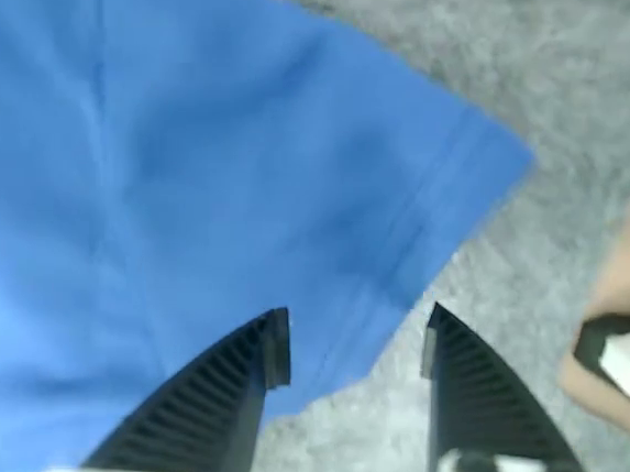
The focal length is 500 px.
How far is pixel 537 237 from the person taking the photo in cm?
14.0

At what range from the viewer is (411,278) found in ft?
0.481

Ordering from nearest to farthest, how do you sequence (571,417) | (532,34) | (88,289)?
1. (532,34)
2. (88,289)
3. (571,417)

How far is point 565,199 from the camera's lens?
0.447 feet

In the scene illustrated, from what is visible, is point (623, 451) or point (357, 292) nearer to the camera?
point (357, 292)

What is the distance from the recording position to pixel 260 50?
0.125 meters

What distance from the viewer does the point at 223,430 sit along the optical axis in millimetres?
90

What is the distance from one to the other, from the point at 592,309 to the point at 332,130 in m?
0.097

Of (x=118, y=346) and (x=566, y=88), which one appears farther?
(x=118, y=346)

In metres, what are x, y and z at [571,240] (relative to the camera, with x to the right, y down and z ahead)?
(0.072, 0.001, 0.140)

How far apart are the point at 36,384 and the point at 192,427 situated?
8.9 cm

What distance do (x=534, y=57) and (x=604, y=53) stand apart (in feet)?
0.057

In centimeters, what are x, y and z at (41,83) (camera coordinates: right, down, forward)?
(-6.8, -3.8, 12.4)

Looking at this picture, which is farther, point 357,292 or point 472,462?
point 357,292

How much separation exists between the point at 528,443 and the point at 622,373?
0.087 metres

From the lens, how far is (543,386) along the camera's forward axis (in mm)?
162

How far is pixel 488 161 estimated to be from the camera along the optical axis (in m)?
0.134

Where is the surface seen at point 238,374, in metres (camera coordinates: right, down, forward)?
(-0.016, 0.030, 0.106)

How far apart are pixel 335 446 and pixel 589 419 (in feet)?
0.282

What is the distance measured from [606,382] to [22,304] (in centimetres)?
18.2

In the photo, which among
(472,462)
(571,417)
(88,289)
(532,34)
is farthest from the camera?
(571,417)

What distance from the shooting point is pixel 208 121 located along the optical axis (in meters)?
0.133

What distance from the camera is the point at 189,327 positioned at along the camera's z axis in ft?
0.492
